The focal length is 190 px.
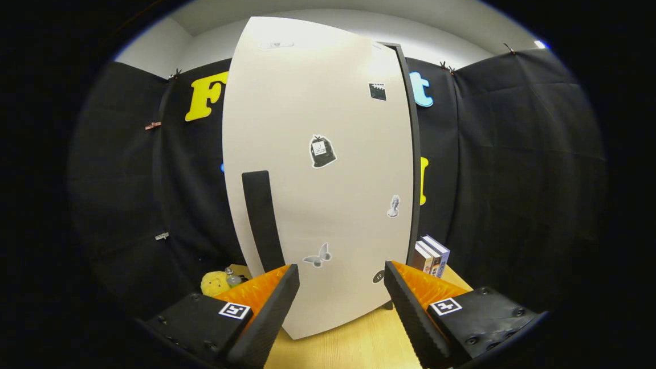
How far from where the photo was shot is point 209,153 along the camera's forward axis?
71.3 centimetres

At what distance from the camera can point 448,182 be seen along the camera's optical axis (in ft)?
2.77

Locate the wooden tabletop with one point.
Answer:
(341,350)

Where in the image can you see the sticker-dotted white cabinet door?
(318, 173)

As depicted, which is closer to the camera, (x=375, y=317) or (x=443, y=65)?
(x=375, y=317)

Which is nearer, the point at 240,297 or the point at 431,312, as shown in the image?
the point at 431,312

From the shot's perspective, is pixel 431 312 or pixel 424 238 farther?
pixel 424 238

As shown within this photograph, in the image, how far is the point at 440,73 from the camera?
0.76 meters

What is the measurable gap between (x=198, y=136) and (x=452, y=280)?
1306mm

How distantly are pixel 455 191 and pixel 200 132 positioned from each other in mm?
1343

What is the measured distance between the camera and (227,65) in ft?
2.22

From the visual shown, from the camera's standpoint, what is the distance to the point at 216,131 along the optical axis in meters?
0.71

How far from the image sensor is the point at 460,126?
79.6 centimetres

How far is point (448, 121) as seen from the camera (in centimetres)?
79.3

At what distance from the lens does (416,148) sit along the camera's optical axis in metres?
0.33

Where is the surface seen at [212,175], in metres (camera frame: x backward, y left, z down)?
(-0.723, 0.516, -0.049)

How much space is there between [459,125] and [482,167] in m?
0.30

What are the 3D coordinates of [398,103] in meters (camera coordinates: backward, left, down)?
(-0.299, -0.127, -0.172)

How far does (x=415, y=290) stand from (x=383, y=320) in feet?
1.76
